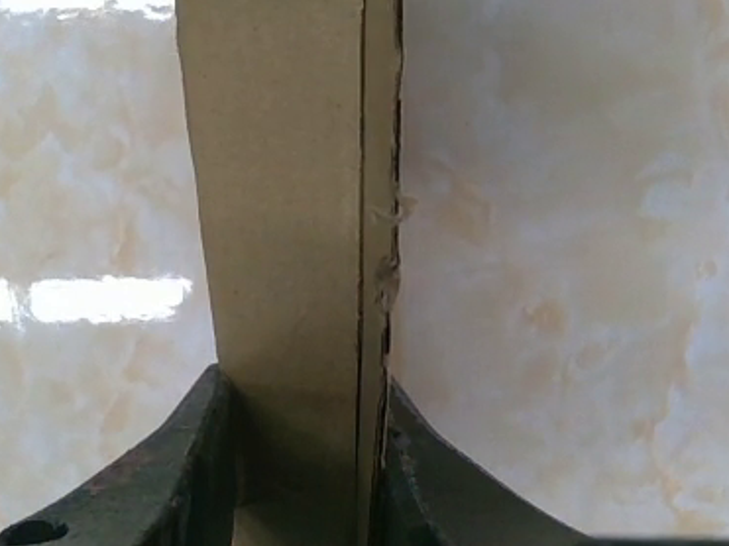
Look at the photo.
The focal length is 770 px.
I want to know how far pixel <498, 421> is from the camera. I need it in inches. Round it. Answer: about 11 in
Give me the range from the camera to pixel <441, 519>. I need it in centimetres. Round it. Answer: about 8 cm
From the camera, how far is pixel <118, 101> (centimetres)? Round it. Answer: about 24 cm
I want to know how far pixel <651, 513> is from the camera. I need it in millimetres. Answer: about 301 mm
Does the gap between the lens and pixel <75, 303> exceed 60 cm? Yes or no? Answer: no
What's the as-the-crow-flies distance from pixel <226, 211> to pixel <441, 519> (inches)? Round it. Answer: about 2 in
